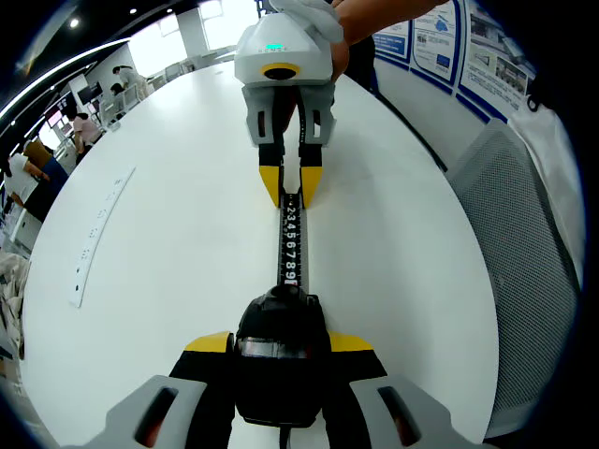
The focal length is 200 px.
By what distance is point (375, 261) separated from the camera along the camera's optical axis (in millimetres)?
179

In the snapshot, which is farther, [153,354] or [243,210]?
[243,210]

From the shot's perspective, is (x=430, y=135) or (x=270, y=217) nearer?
(x=270, y=217)

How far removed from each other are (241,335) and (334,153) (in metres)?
0.264

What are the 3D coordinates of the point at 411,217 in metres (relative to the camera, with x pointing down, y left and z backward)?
(-0.024, -0.147, -0.202)

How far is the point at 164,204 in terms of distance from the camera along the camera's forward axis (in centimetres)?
23.8

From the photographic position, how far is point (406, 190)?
22.4 centimetres

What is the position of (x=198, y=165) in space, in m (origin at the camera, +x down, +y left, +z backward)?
(-0.113, 0.138, -0.276)

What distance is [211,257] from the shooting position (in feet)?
0.629

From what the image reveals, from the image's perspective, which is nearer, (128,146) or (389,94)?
(128,146)

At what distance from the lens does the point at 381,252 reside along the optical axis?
183 mm

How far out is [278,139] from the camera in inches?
7.00

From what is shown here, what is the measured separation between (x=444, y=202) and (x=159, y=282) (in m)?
0.373

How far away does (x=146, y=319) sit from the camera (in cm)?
15.8

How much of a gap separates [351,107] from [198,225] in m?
0.406

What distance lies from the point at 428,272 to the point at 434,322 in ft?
0.173

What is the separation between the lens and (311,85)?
14.2 cm

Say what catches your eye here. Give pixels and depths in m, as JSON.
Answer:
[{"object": "tape measure case", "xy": [281, 323], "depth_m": 0.082}]
